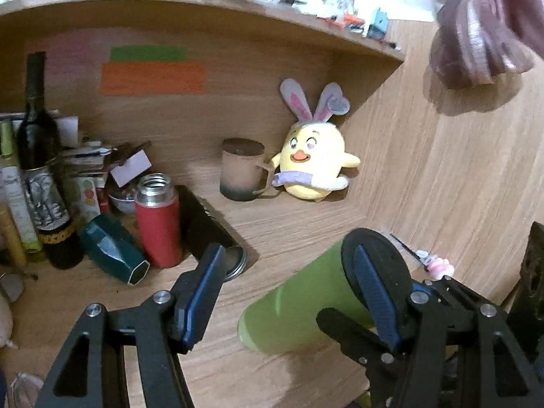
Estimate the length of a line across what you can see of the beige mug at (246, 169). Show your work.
Real size ≈ 13.1 cm
Endpoints: (246, 200), (248, 139)
Apparent size = √((248 - 246)² + (200 - 139)²) = 61 px
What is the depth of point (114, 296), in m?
0.241
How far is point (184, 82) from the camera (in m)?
0.426
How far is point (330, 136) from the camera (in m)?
0.533
